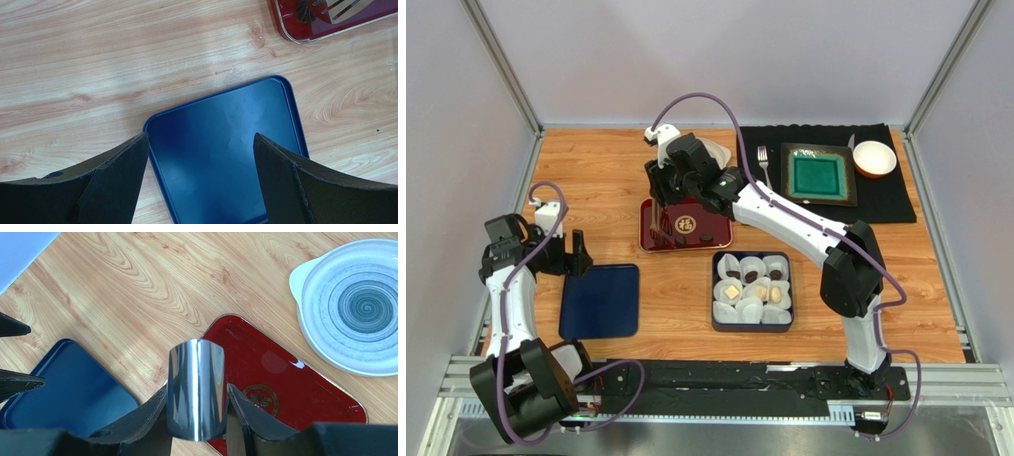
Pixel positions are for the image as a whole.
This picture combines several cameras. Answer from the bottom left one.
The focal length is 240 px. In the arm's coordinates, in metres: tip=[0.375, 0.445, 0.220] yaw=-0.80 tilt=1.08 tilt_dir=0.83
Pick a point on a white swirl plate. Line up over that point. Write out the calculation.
White swirl plate: pixel (370, 305)
Where the gripper would land: (197, 388)
Gap right in the picture: about 0.215 m
Gap up in the picture: about 0.123 m
Picture right, in the arm's axes = (cos(yaw), sin(yaw)) = (cos(-0.80), sin(-0.80)) = (0.697, -0.717)
Picture up, in the arm's axes = (-sin(yaw), cos(yaw)) = (0.717, 0.697)
Move = gap right * picture right + gap up * picture up = 0.215 * (0.697, -0.717) + 0.123 * (0.717, 0.697) = (0.238, -0.068) m
New position = tip + move = (0.375, 0.445) + (0.238, -0.068) = (0.613, 0.377) m
Distance to move = sqrt(0.238^2 + (-0.068)^2) = 0.248 m
Lined up before moving (within 0.02 m)? 0.248 >= 0.02, so no
